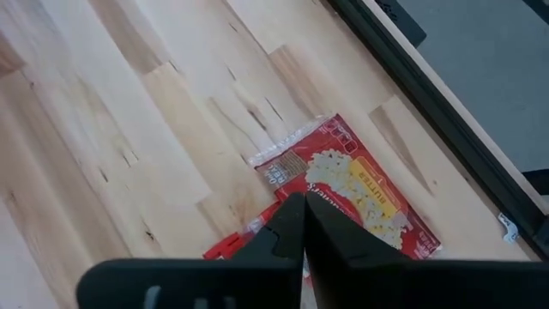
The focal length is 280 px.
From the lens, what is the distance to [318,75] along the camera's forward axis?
30.3 cm

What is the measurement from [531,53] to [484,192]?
1.470 metres

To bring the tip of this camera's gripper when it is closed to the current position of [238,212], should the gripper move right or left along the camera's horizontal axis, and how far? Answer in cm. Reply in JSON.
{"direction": "left", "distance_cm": 4.9}

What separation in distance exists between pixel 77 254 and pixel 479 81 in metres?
1.535

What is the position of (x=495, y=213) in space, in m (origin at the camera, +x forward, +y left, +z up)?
(0.279, -0.221, -0.058)

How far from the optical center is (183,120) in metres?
0.290

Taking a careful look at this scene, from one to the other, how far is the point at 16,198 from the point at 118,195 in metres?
0.098

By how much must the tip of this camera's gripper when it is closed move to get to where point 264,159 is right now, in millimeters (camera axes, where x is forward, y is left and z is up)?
(174, 24, 15)

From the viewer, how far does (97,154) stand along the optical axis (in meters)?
0.280

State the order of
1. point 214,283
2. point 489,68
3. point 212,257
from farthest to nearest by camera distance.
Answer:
point 489,68 → point 212,257 → point 214,283

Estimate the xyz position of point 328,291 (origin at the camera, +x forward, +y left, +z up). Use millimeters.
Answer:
(71, -13, -35)

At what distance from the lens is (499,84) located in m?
1.236

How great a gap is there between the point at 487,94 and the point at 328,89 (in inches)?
50.89

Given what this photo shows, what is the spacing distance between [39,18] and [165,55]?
150mm

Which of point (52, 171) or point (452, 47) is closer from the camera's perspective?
point (52, 171)

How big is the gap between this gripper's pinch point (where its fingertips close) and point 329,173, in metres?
0.158

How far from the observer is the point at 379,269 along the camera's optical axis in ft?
0.154

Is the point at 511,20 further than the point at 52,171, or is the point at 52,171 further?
the point at 511,20

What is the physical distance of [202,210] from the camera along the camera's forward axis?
27.3 centimetres

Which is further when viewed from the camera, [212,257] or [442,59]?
[442,59]

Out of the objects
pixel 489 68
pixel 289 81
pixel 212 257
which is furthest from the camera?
pixel 489 68

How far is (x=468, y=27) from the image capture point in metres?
1.295

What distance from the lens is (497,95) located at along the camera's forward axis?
1224mm

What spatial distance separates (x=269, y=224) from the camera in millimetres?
75

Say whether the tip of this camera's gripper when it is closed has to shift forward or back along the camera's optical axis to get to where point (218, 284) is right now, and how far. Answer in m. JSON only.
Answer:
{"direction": "back", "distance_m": 0.076}

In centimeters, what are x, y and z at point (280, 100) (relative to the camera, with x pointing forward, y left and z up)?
(29.6, -0.3, 5.9)

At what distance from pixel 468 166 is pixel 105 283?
33.5cm
